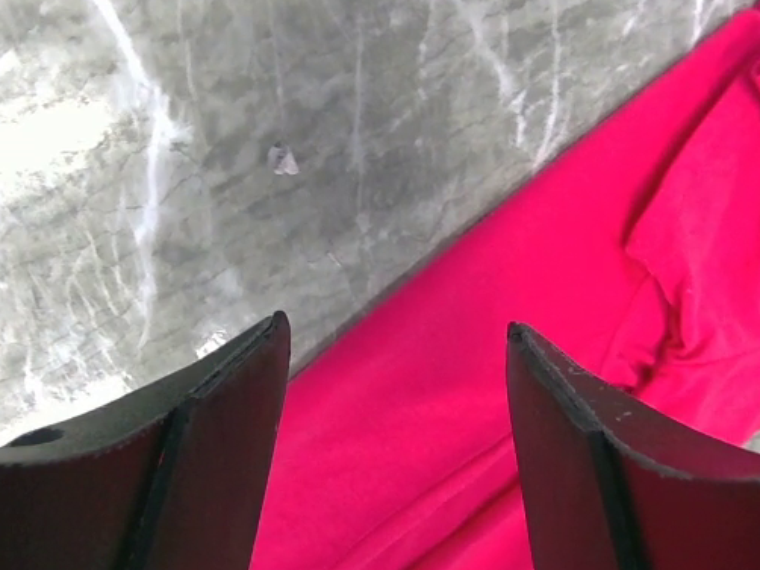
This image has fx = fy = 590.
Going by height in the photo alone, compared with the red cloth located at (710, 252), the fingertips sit lower.
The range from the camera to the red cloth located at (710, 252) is 27.1 centimeters.
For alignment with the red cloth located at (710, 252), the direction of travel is right.
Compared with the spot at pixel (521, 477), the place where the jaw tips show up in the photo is higher.
